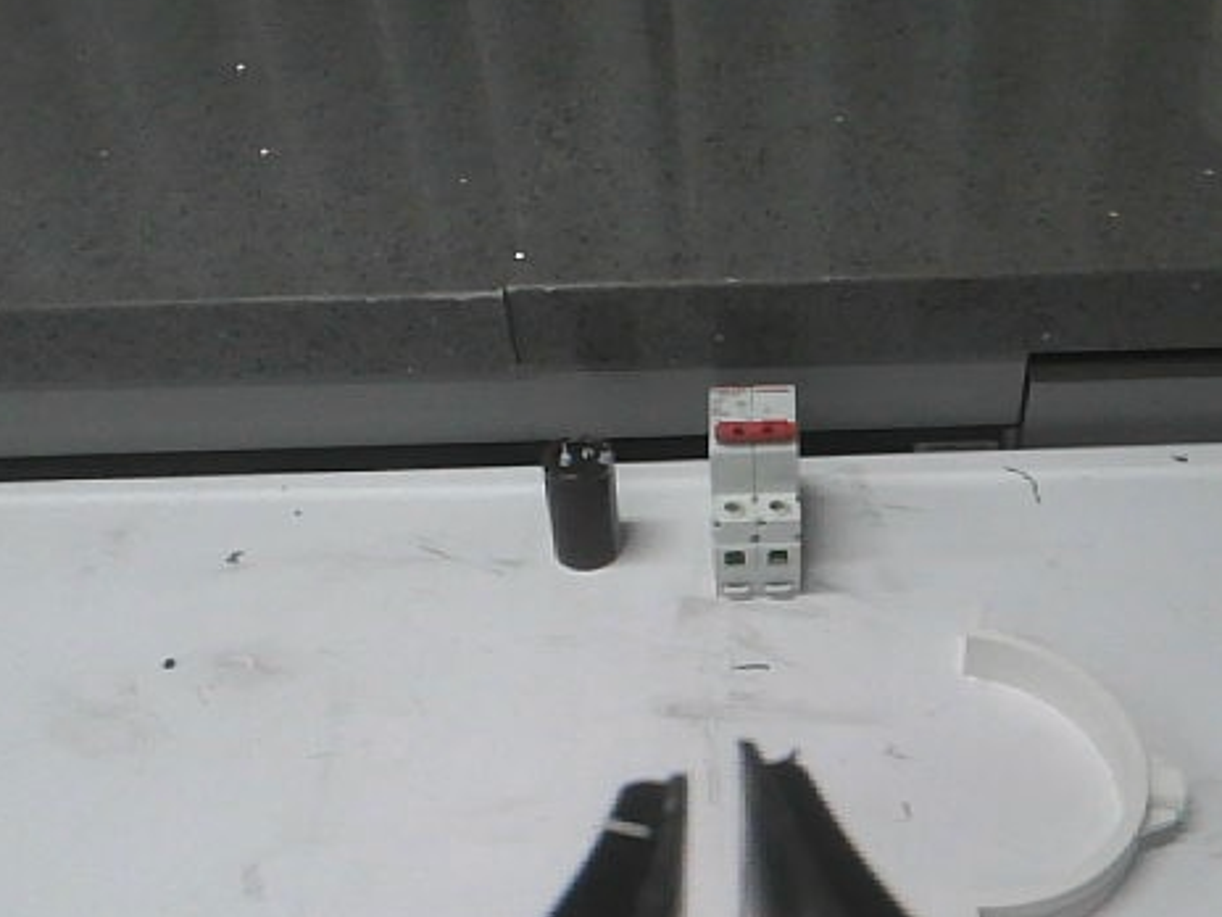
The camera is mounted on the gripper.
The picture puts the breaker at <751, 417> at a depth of 20 inches.
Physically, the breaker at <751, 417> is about 3 inches in length.
